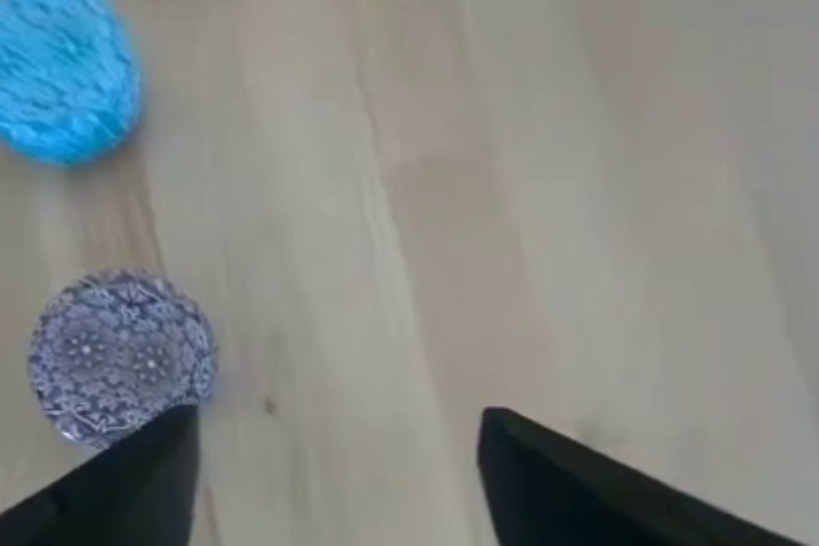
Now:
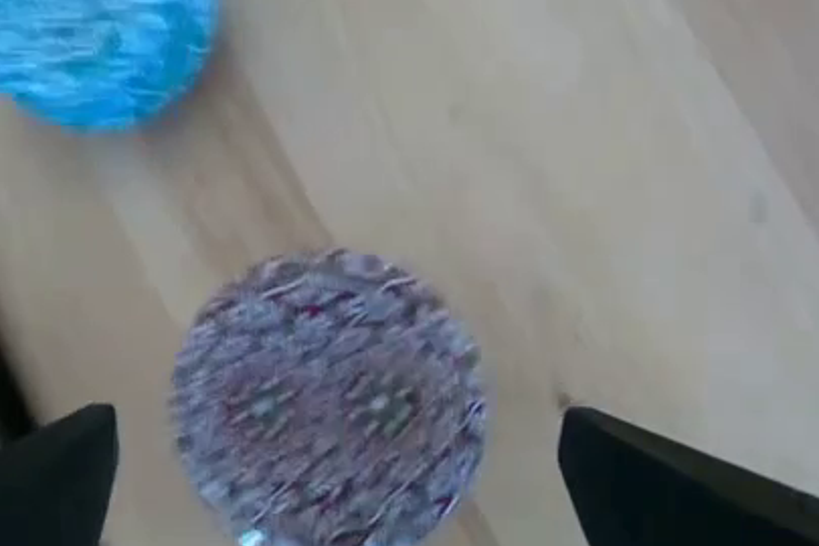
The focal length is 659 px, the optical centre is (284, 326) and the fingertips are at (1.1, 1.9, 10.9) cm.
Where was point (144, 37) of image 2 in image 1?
[82, 123]
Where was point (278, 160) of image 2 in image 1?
[146, 213]
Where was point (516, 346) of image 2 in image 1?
[252, 364]
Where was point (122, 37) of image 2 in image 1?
[69, 119]
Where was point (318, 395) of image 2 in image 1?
[120, 351]
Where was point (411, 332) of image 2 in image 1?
[179, 330]
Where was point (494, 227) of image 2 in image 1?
[260, 291]
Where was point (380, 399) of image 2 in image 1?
[153, 361]
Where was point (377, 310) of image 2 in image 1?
[166, 313]
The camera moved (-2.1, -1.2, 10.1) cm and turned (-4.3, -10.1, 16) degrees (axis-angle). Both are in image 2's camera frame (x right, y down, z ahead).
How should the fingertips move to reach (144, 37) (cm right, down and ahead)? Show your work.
Same point in image 1: (82, 123)
Lens distortion: small
Without the rotation = (82, 123) rotated by (4.3, 10.1, -16) degrees = (146, 125)
Shift in y = 125 − 37 = 88 px
Pixels from centre = 125 − 326 = -201 px
Depth = (focal length × move down − pixels from centre × move ahead) / shift = (659 × (-1.2) − (-201) × 10.1) / 88 = (-790.8 − (-2030.1)) / 88 = 1239.3 / 88 = 14.1 cm
Right of the camera = (x − centre x) × depth / focal length = (144 − 284) × 14.1 / 659 = -3.0 cm
Down from the camera = (y − centre y) × depth / focal length = (37 − 326) × 14.1 / 659 = -6.2 cm
From the fingertips = (right, down, depth) − fingertips = (-3.0, -6.2, 14.1) − (1.1, 1.9, 10.9) = (-4.1, -8.1, 3.2) cm
Would the fingertips close on that exact spot? no
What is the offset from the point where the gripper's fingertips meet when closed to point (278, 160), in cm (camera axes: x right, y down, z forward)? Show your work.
Same point in image 1: (146, 213)
Lens distortion: small
Without the rotation = (146, 213) rotated by (4.3, 10.1, -16) degrees = (230, 192)
Shift in x = 230 − 278 = -48 px
Pixels from centre = 230 − 284 = -54 px
Depth = (focal length × move right − pixels from centre × move ahead) / shift = (659 × (-2.1) − (-54) × 10.1) / (-48) = (-1383.9 − (-545.4)) / (-48) = -838.5 / (-48) = 17.5 cm
Right of the camera = (x − centre x) × depth / focal length = (278 − 284) × 17.5 / 659 = -0.2 cm
Down from the camera = (y − centre y) × depth / focal length = (160 − 326) × 17.5 / 659 = -4.4 cm
From the fingertips = (right, down, depth) − fingertips = (-0.2, -4.4, 17.5) − (1.1, 1.9, 10.9) = (-1.3, -6.3, 6.6) cm
Would the fingertips close on that exact spot? no
